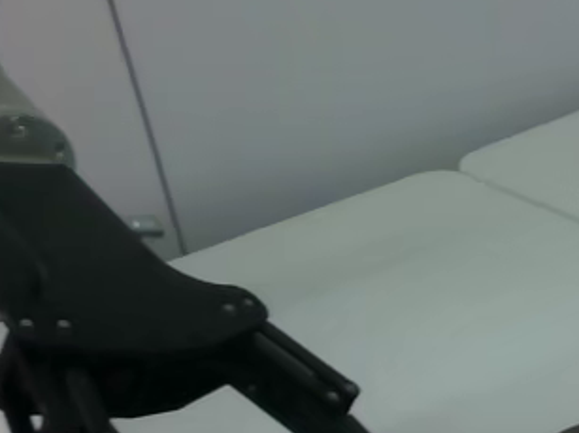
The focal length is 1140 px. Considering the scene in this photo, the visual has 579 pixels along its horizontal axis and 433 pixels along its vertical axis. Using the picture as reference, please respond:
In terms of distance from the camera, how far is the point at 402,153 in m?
0.92

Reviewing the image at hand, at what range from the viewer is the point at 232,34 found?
856 millimetres

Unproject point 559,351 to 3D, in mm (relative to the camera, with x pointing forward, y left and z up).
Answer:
(579, -139, -69)

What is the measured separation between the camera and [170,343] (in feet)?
1.16

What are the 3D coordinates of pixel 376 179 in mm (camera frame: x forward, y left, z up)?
(922, -70, 30)

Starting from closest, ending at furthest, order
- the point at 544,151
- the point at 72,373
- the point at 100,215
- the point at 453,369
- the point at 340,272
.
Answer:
the point at 72,373 → the point at 100,215 → the point at 453,369 → the point at 340,272 → the point at 544,151

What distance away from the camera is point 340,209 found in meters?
0.84

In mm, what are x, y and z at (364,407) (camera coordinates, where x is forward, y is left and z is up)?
(571, -38, -97)

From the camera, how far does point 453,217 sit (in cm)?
77.7

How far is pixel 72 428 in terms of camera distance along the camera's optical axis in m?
0.33

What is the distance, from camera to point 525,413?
1.744 feet

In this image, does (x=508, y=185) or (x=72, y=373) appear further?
(x=508, y=185)

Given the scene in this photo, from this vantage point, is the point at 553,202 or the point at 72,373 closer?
the point at 72,373

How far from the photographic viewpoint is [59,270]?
1.212 feet

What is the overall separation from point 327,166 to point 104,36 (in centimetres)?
19.9

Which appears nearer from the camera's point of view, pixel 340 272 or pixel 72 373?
pixel 72 373

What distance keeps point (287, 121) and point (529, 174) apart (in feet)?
0.63

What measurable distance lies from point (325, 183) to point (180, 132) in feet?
0.41

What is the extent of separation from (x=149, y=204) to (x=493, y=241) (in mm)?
286

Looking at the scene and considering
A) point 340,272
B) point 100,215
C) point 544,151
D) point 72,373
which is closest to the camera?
point 72,373

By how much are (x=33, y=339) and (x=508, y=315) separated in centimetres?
34.5

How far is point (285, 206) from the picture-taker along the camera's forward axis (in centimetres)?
91.1

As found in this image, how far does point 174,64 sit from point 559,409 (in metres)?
0.44
